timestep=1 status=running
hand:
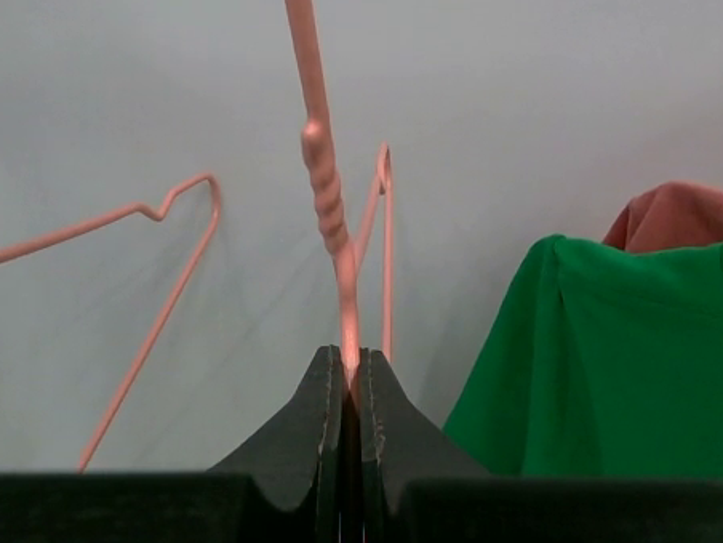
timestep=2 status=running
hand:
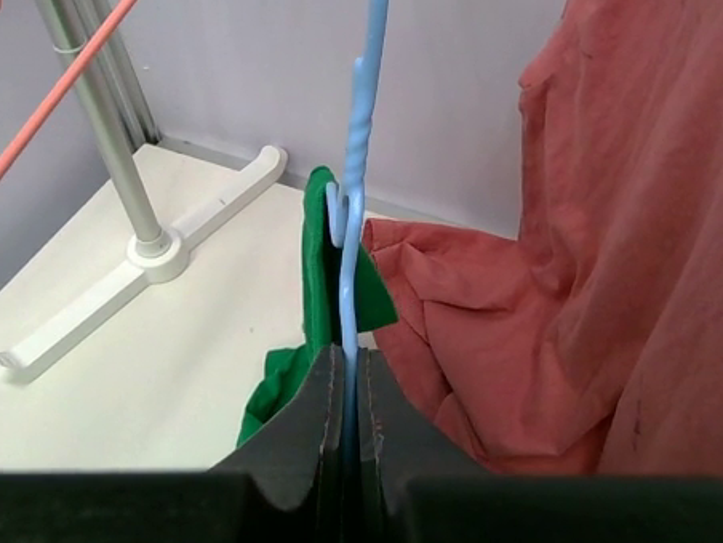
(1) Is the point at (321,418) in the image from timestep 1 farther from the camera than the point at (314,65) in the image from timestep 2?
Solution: no
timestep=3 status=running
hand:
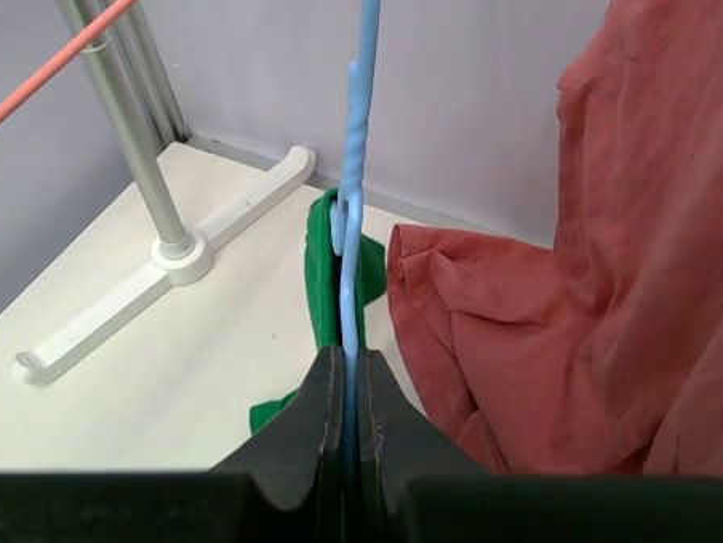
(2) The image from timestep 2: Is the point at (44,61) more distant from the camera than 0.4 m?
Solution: yes
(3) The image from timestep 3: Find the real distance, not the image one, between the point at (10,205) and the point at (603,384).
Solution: 0.575 m
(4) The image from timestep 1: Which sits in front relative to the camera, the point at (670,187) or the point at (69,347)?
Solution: the point at (670,187)
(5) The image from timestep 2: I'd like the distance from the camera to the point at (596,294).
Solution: 0.381 m
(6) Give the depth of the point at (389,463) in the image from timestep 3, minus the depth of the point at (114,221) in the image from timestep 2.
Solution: -0.610 m
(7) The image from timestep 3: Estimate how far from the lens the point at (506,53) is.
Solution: 0.498 m
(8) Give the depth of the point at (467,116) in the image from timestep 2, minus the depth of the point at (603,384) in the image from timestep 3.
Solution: 0.164 m
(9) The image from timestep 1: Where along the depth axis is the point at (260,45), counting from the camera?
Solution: 0.325 m
